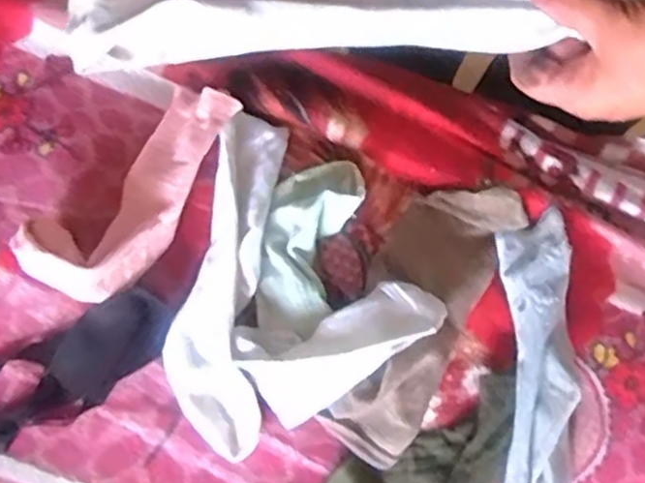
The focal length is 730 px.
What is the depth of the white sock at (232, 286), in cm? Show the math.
Edge pixels: (243, 112), (212, 449)
Real span ≈ 24.8 cm
Apparent span = √((243 − 212)² + (449 − 112)²) = 338 px
Distance from the camera = focal length × real span ÷ apparent span = 730 × 24.8 ÷ 338 = 53.6 cm
